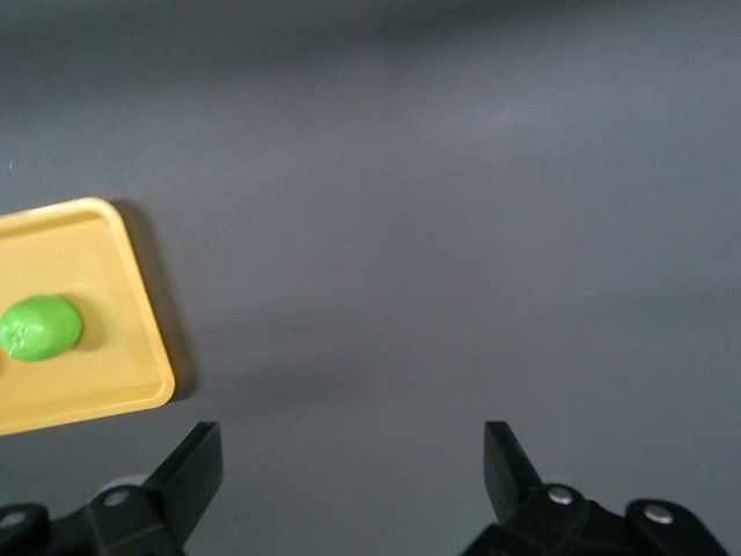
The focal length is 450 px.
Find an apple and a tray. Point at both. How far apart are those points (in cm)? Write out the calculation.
Apple: at (41, 327), depth ≈ 50.9 cm
Tray: at (122, 382), depth ≈ 58.1 cm
Offset across the image ≈ 9.6 cm
Depth offset = 58.1 - 50.9 = 7.2 cm
Distance = √(offset across the image² + depth offset²) = √(9.6² + 7.2²) = 12.0 cm
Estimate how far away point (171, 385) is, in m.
0.554
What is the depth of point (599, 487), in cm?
59.5
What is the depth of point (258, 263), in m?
0.543
